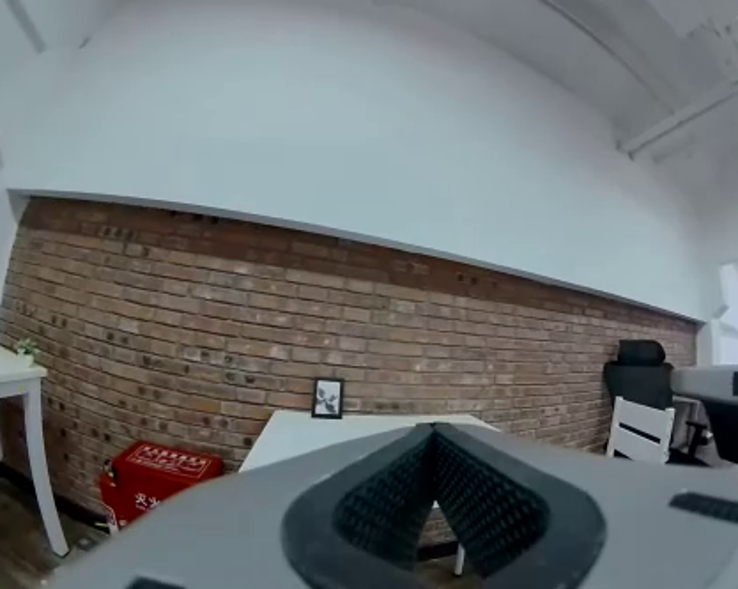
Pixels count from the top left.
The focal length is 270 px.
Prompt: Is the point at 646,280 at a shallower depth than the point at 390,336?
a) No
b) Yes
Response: a

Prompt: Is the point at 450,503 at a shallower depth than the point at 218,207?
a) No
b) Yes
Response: b

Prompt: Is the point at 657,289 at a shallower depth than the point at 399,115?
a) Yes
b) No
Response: b

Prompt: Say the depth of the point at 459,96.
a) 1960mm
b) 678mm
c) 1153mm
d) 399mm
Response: c

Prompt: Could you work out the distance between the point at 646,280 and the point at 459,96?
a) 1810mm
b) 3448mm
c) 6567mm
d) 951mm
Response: a

